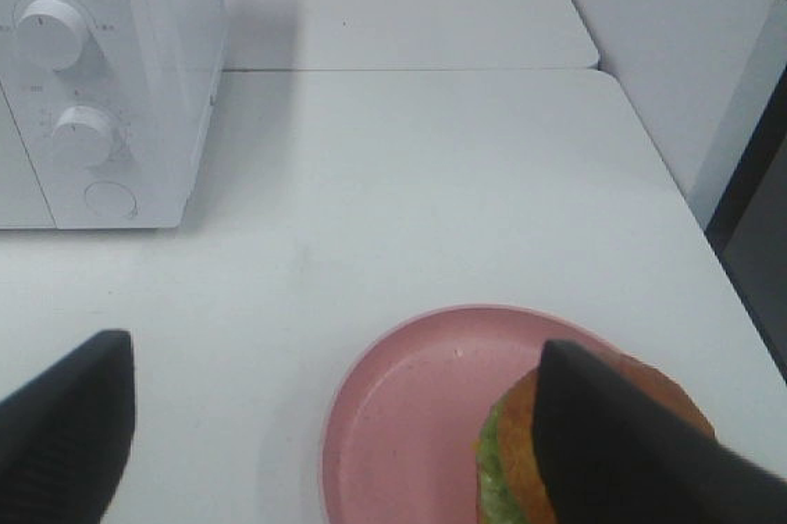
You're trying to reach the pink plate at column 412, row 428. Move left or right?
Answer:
For alignment with the pink plate at column 412, row 428, the direction of travel is right.
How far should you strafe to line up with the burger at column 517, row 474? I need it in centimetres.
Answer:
The side offset from the fingertips to the burger at column 517, row 474 works out to 7.8 centimetres right.
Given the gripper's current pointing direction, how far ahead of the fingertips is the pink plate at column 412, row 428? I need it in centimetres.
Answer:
Only counting the approach direction, the pink plate at column 412, row 428 is forward of the fingertip plane by 23.5 centimetres.
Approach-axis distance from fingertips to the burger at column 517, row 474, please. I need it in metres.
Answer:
Looking down the gripper's axis, the fingertips are behind the burger at column 517, row 474 by 0.138 metres.
